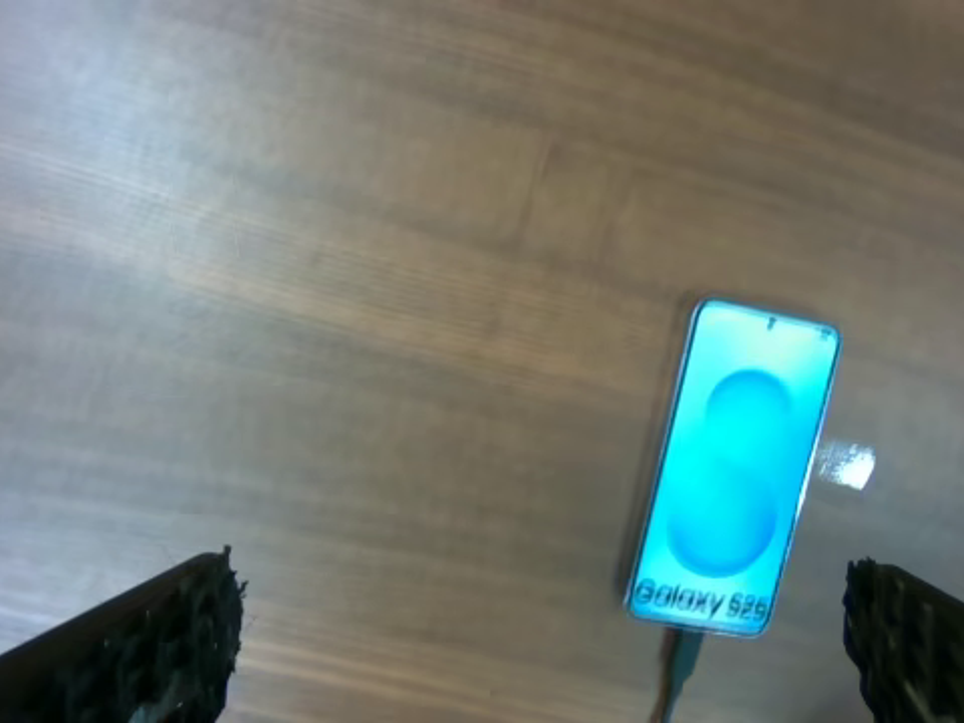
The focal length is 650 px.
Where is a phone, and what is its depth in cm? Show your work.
Location: (762, 354)
Edge pixels: (694, 627), (771, 313)
Apparent size = sqrt((771 - 694)^2 + (627 - 313)^2) = 323 px
True size: about 14.6 cm
Depth = focal length * true size / apparent size = 650 * 14.6 / 323 = 29.4 cm
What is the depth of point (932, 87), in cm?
29.5
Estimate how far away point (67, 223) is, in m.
0.25
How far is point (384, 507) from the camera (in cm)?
27.7
